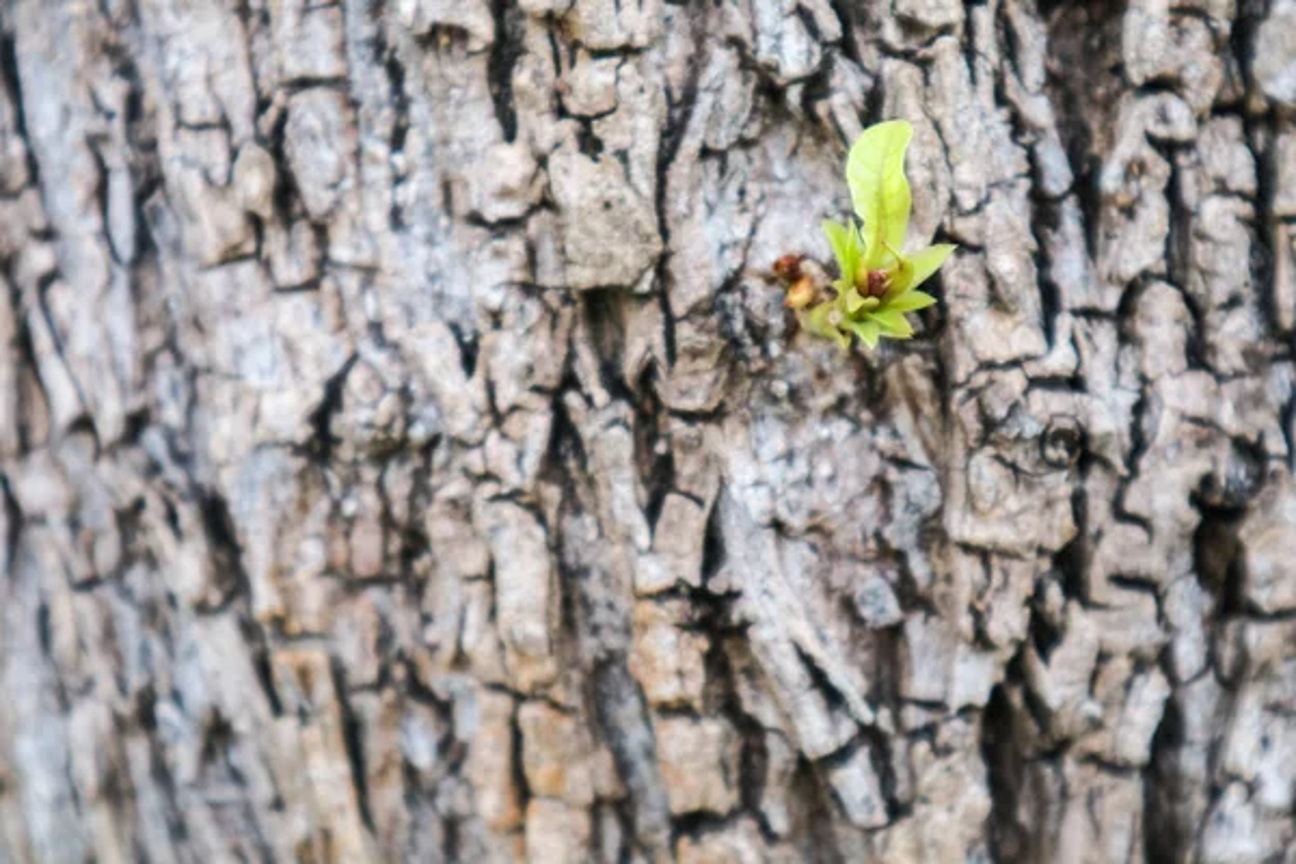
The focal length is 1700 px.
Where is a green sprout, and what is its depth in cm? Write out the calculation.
Pixel: (873, 249)
Edges: (847, 348), (893, 122)
Span in the image = √((893 − 847)² + (348 − 122)²) = 231 px
Actual span ≈ 4.1 cm
Depth = focal length × actual span ÷ span in the image = 1700 × 4.1 ÷ 231 = 30.2 cm
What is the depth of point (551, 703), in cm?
33.8
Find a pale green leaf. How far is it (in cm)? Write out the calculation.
Pixel: (880, 186)
Edges: (875, 268), (882, 124)
Span in the image = √((882 − 875)² + (268 − 124)²) = 144 px
Actual span ≈ 2.5 cm
Depth = focal length × actual span ÷ span in the image = 1700 × 2.5 ÷ 144 = 29.5 cm
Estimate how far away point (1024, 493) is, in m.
0.316
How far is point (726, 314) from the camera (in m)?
0.314
